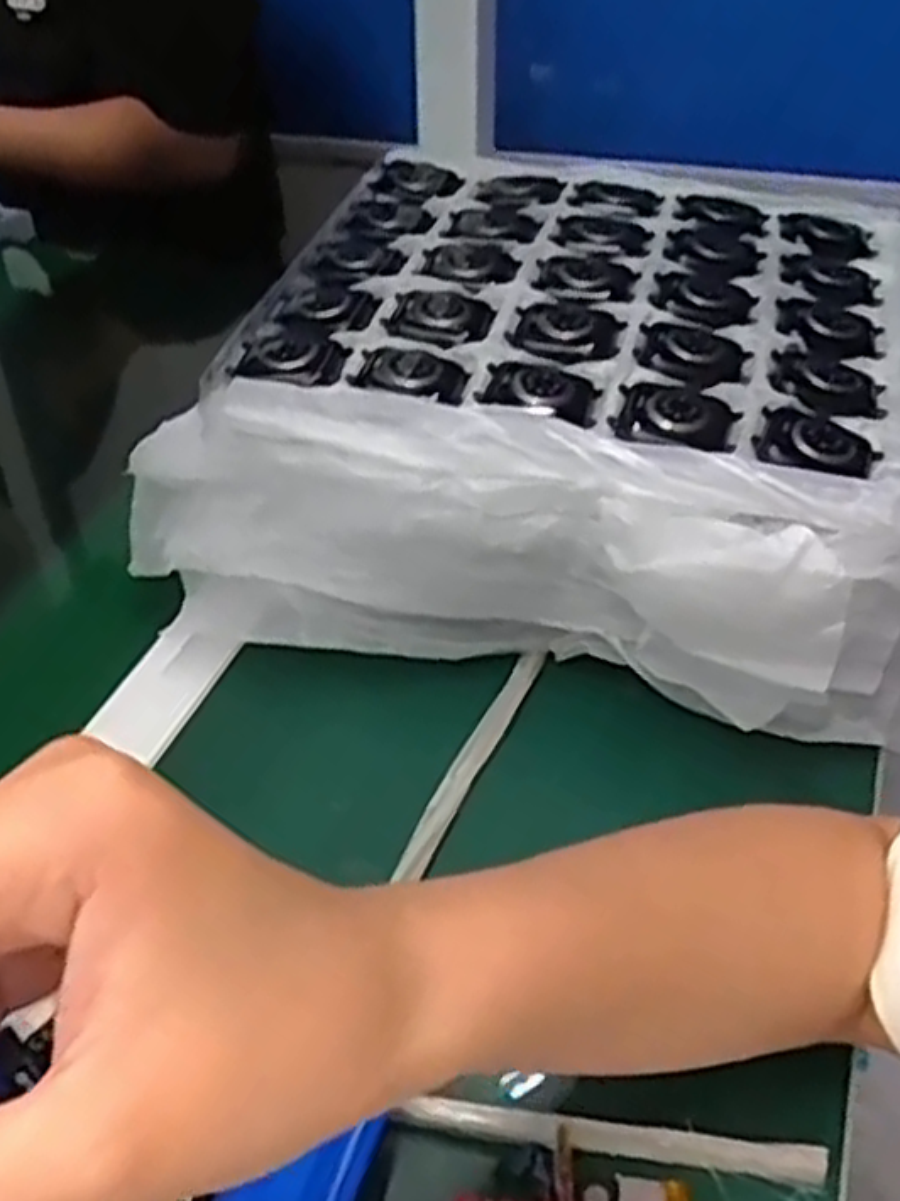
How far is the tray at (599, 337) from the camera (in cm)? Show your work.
Opposite edges: (234, 345), (887, 452)
True span ≈ 30.7 cm
Span in pixels = √((887 - 234)² + (452 - 345)²) = 662 px
Focal length ≈ 1110 px
Depth = focal length × true span / span in pixels = 1110 × 30.7 / 662 = 51.5 cm
